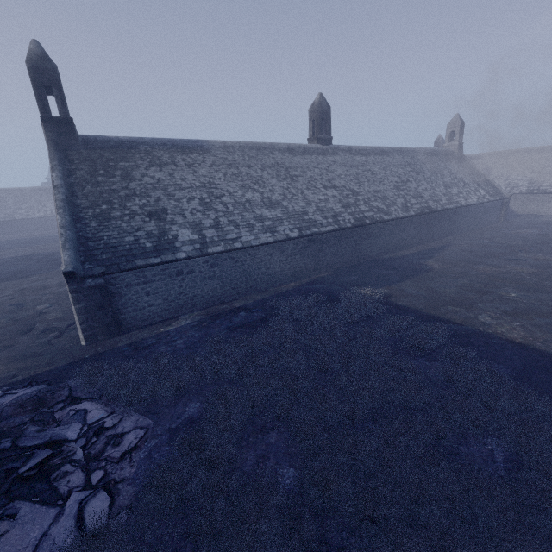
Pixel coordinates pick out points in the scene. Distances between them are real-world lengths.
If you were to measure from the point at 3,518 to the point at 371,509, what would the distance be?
6717mm

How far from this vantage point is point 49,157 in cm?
1345

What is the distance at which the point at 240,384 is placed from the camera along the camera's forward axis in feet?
28.4

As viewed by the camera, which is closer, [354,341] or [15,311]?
[354,341]

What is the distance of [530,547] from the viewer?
417 cm

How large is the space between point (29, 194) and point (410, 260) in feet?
248

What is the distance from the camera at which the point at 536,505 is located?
185 inches

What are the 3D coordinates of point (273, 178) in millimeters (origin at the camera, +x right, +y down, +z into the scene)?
(-149, -6724, 19125)

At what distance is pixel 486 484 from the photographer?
5094 mm

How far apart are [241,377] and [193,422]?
176 cm

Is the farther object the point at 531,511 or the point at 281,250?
the point at 281,250

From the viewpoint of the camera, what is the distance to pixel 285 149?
22.1 metres

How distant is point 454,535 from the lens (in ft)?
14.8

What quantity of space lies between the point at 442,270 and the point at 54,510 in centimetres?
2018

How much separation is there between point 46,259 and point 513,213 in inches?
2382

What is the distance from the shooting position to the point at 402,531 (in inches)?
180

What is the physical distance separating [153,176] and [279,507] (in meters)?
15.7

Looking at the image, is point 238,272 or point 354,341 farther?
point 238,272

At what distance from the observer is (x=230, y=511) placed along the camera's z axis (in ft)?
15.9

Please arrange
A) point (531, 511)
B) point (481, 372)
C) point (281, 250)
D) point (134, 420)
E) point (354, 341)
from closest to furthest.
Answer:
point (531, 511), point (134, 420), point (481, 372), point (354, 341), point (281, 250)

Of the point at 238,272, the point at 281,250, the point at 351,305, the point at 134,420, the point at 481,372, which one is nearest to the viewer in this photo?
the point at 134,420

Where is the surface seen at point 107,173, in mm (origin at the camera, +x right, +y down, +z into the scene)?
(-8734, -5294, 14297)

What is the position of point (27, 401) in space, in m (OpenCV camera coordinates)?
(-7.10, 3.58, 7.88)
